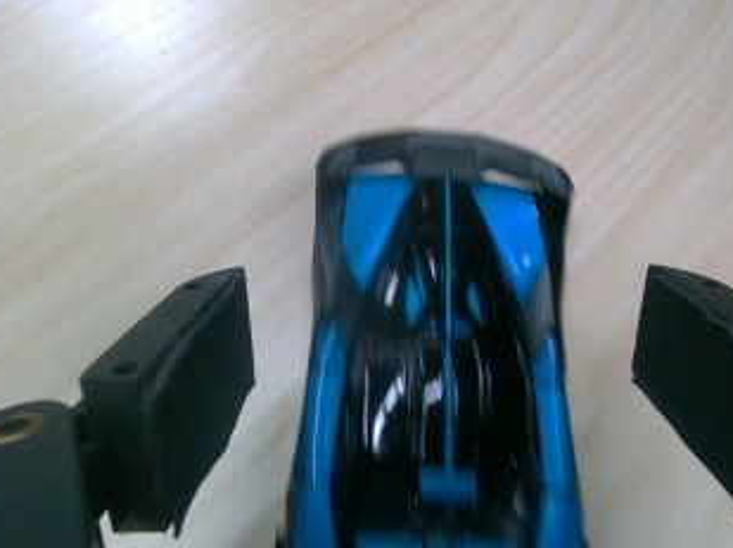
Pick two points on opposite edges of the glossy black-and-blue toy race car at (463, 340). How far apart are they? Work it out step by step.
Actual size ≈ 6.0 cm
Edges: (314, 340), (561, 340)
Size in pixels = 561 - 314 = 247 px
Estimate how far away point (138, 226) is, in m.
0.156
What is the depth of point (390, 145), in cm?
13.9
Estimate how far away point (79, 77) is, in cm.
17.8
